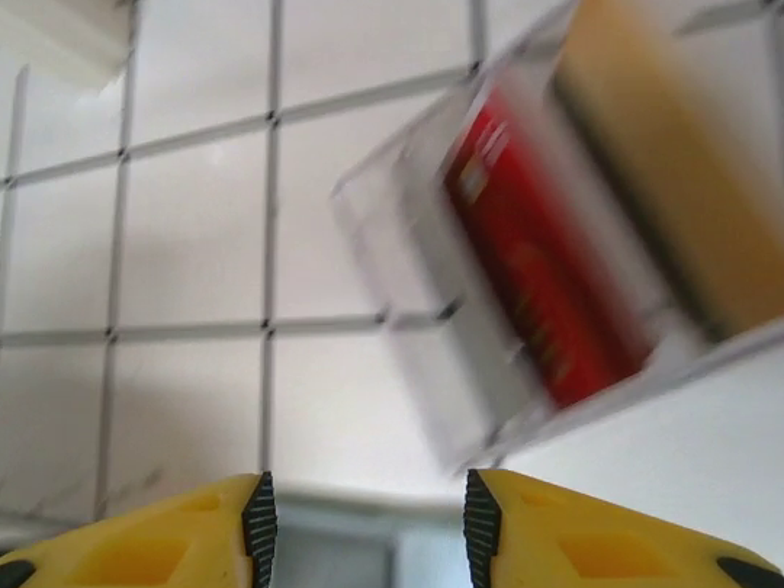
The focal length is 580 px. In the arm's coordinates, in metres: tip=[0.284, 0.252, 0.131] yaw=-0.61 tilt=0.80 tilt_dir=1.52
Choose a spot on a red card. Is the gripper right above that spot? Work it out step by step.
Red card: at (532, 270)
Spot straight below the gripper: (541, 445)
Error right in the image ≈ 0.011 m
Error up in the image ≈ 0.053 m
Image right, in the arm's axes = (cos(yaw), sin(yaw)) = (cos(-0.61), sin(-0.61)) = (0.820, -0.573)
Image up, in the arm's axes = (-sin(yaw), cos(yaw)) = (0.573, 0.820)
Move = error right × image right + error up × image up = 0.011 × (0.820, -0.573) + 0.053 × (0.573, 0.820) = (0.039, 0.037) m
Goal = tip + move = (0.284, 0.252) + (0.039, 0.037) = (0.323, 0.289) m
Length of the move = √(0.039² + 0.037²) = 0.054 m
Lined up (within 0.02 m)? 0.054 ≥ 0.02, so no
